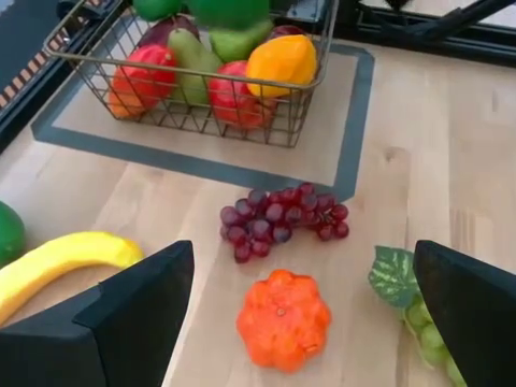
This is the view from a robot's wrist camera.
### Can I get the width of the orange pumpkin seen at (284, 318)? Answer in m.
0.068 m

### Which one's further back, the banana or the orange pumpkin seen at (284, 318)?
The banana

